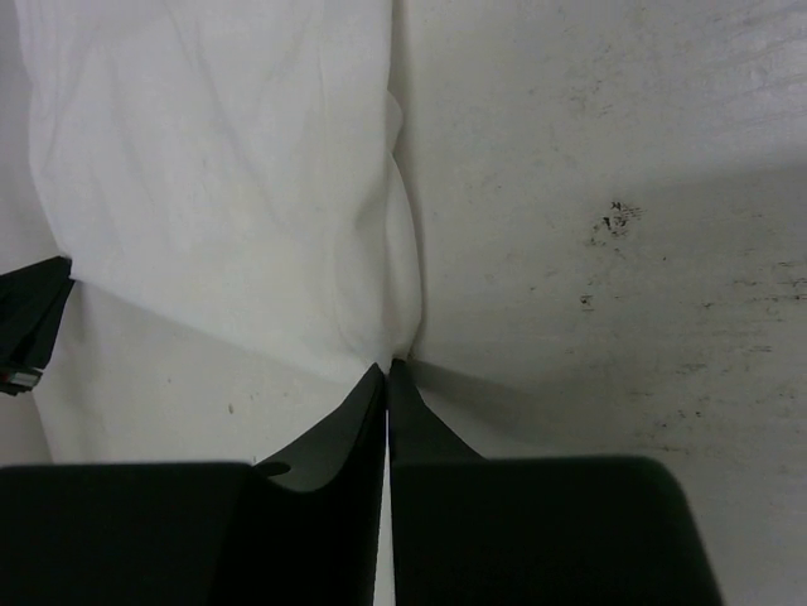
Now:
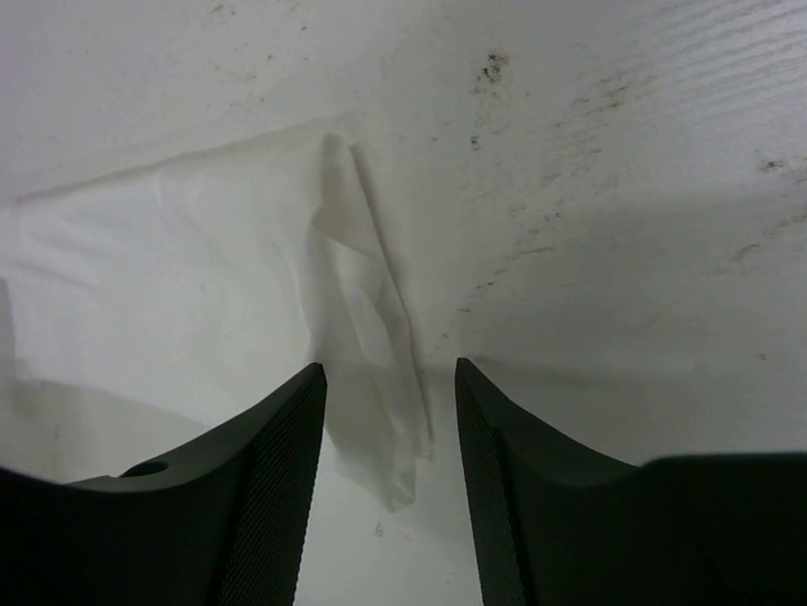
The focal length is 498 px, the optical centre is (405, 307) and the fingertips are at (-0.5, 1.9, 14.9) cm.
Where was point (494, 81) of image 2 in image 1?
[618, 235]
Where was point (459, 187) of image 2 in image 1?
[561, 348]
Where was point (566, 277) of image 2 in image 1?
[705, 490]
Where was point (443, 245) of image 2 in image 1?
[535, 410]
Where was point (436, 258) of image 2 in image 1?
[526, 422]
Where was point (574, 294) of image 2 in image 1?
[715, 513]
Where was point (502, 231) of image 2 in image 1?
[617, 414]
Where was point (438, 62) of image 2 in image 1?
[542, 198]
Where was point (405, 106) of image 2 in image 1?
[495, 242]
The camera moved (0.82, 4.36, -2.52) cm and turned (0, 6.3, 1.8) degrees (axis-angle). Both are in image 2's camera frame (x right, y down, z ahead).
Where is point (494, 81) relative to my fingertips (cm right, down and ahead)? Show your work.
In image 1: (618, 235)
Lens distortion: small
With the camera's turn undone = (618, 235) rotated by (0, -6.3, -1.8) degrees = (554, 232)
Parallax in y = 232 - 81 = 151 px
Pixels from centre = 232 - 307 = -75 px
Depth = (focal length * move down - pixels from centre * move ahead) / parallax = (498 * 4.36 - (-75) * (-2.52)) / 151 = (2171.28 - 189) / 151 = 1982.28 / 151 = 13.1 cm
Right of the camera = (x - centre x) * depth / focal length = (494 - 405) * 13.1 / 498 = 2.3 cm
Down from the camera = (y - centre y) * depth / focal length = (81 - 307) * 13.1 / 498 = -5.9 cm
Offset = (right, down, depth) - fingertips = (2.3, -5.9, 13.1) - (-0.5, 1.9, 14.9) = (2.8, -7.8, -1.8) cm
Between the fingers? no
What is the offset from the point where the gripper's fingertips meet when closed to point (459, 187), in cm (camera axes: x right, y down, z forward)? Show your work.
In image 1: (561, 348)
Lens distortion: small
With the camera's turn undone = (561, 348) rotated by (0, -6.3, -1.8) degrees = (504, 343)
Parallax in y = 343 - 187 = 156 px
Pixels from centre = 343 - 307 = 36 px
Depth = (focal length * move down - pixels from centre * move ahead) / parallax = (498 * 4.36 - 36 * (-2.52)) / 156 = (2171.28 - (-90.72)) / 156 = 2262 / 156 = 14.5 cm
Right of the camera = (x - centre x) * depth / focal length = (459 - 405) * 14.5 / 498 = 1.6 cm
Down from the camera = (y - centre y) * depth / focal length = (187 - 307) * 14.5 / 498 = -3.5 cm
Offset = (right, down, depth) - fingertips = (1.6, -3.5, 14.5) - (-0.5, 1.9, 14.9) = (2.1, -5.4, -0.4) cm
Between the fingers? no
